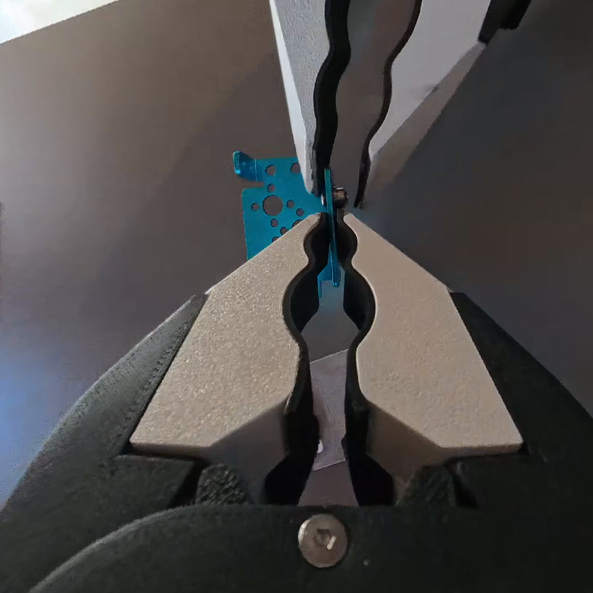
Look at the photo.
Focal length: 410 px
What's nearer the camera in this picture, the spot at pixel (462, 109) or the spot at pixel (11, 354)? the spot at pixel (462, 109)
What's nearer the camera in this picture, the blue metal bracket at (270, 212) or the spot at pixel (429, 39)? the spot at pixel (429, 39)
What's nearer the camera in this picture, the spot at pixel (554, 305) or the spot at pixel (376, 293)? the spot at pixel (376, 293)
What's nearer the camera in this picture, the spot at pixel (170, 207) or the spot at pixel (331, 349)? the spot at pixel (331, 349)
Tell me the distance between the spot at pixel (429, 39) and the blue metal bracket at (270, 212). approx. 86 mm
Measure the spot at pixel (554, 305) to the spot at pixel (170, 207), straight line. approx. 192 mm
Find the real distance, not the image one, between the spot at pixel (462, 109) and the spot at pixel (376, 293). approx. 126 mm
